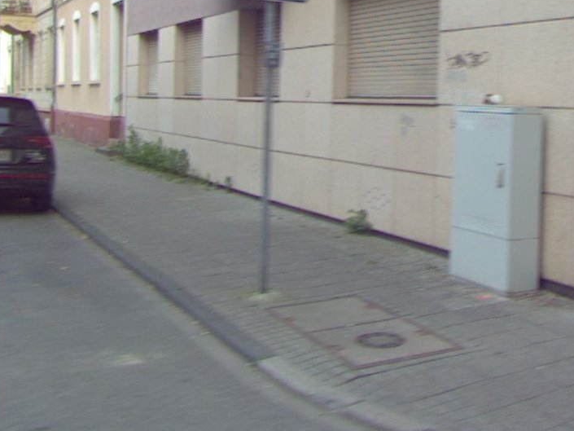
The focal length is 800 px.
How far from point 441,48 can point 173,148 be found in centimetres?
857

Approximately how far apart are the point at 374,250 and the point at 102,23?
49.9 feet

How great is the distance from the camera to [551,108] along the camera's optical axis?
6.07 meters

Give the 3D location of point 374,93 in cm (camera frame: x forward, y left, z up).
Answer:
(847, -93, 125)

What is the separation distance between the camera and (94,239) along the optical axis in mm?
9064

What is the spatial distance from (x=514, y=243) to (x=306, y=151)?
4.23 m

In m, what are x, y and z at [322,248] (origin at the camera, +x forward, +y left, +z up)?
(7.97, -0.36, -0.31)

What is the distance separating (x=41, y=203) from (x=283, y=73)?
12.9 feet

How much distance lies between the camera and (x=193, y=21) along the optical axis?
48.5 feet

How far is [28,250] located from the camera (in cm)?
836

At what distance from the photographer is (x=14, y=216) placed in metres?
10.7

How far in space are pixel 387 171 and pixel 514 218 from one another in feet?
7.69

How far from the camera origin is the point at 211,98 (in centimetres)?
1331

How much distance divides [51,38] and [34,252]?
22.0 meters

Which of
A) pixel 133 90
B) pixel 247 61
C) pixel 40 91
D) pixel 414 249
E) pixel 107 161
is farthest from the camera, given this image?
pixel 40 91

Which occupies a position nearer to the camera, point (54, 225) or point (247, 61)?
point (54, 225)

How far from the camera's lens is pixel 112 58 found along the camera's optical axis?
2059cm

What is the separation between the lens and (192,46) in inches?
582

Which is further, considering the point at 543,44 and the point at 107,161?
the point at 107,161

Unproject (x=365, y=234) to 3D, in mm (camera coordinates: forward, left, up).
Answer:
(8663, -845, -188)

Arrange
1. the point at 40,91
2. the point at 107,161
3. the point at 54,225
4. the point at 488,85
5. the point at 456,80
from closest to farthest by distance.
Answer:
the point at 488,85 < the point at 456,80 < the point at 54,225 < the point at 107,161 < the point at 40,91

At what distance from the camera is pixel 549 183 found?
20.3 ft

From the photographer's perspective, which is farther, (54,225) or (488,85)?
(54,225)
